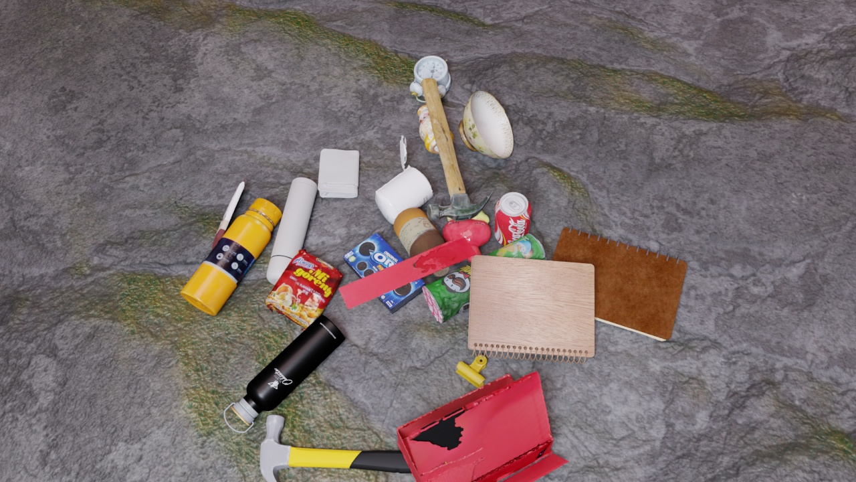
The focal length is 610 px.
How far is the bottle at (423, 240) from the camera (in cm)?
111.2
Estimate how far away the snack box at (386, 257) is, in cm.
113.6
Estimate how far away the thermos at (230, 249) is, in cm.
115.8
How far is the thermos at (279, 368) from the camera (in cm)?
103.1
